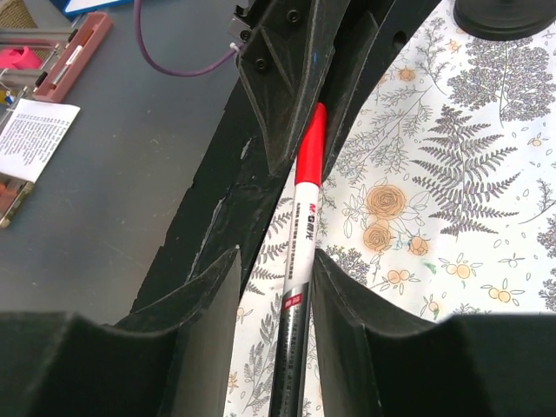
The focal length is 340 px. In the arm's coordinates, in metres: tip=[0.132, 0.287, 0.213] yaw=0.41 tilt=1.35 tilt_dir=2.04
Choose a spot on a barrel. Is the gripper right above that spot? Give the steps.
Barrel: at (291, 303)
Going straight down, the gripper lands at: (329, 325)
Gap right in the picture: about 0.011 m, ignoring height (the point only appears left of the landing spot because of the viewpoint)
Gap up in the picture: about -0.025 m, ignoring height (the point only appears above the landing spot because of the viewpoint)
Picture right, in the arm's axes = (cos(yaw), sin(yaw)) = (cos(0.41), sin(0.41)) = (0.917, 0.399)
Picture up, in the arm's axes = (-sin(yaw), cos(yaw)) = (-0.399, 0.917)
Move = gap right * picture right + gap up * picture up = 0.011 * (0.917, 0.399) + (-0.025) * (-0.399, 0.917) = (0.020, -0.019) m
New position = tip + move = (0.132, 0.287) + (0.020, -0.019) = (0.152, 0.268) m
Distance to move = sqrt(0.020^2 + (-0.019)^2) = 0.028 m
Lined up (within 0.02 m)? 0.028 >= 0.02, so no
